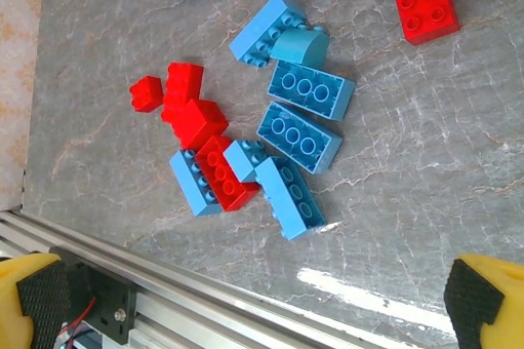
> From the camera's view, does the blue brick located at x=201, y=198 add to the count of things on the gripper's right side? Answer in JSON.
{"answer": "no"}
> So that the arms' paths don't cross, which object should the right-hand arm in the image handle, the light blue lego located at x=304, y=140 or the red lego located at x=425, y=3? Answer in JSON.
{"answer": "the red lego"}
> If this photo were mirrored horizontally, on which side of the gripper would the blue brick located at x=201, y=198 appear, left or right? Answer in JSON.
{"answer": "right"}
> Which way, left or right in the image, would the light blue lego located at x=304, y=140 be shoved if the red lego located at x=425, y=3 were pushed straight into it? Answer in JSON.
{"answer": "left"}
